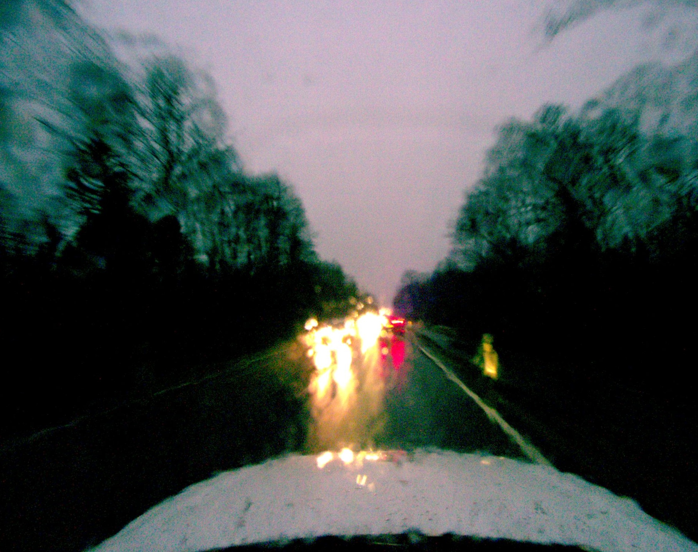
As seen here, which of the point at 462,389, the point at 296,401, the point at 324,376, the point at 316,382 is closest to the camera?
the point at 296,401

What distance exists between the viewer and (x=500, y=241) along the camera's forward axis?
32.1 meters

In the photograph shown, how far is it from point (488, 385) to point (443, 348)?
1032 cm

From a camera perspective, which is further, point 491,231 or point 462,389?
point 491,231

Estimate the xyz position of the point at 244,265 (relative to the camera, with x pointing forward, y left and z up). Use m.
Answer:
(33.75, 9.29, 0.86)

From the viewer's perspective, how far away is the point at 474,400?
632cm

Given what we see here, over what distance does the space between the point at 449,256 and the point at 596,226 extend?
52.1 feet

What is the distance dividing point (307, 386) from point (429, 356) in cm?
716

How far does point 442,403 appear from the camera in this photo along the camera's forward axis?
19.9 feet

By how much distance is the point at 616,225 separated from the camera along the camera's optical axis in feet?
90.3

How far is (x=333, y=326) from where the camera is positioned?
904 inches

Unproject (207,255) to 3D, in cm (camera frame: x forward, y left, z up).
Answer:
(3726, 1368, 180)

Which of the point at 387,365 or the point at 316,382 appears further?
the point at 387,365

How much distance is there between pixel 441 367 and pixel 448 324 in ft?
158

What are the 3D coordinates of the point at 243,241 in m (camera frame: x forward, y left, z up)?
(33.85, 9.29, 2.95)

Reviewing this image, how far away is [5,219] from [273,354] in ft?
33.2

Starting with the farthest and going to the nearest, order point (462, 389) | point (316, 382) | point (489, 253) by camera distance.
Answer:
point (489, 253)
point (316, 382)
point (462, 389)

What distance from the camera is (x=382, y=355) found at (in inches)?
920

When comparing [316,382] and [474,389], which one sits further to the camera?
[316,382]

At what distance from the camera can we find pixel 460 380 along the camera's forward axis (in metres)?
8.08

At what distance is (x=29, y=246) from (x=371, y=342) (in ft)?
54.4

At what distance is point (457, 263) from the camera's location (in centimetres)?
3501

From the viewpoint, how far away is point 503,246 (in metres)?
32.2
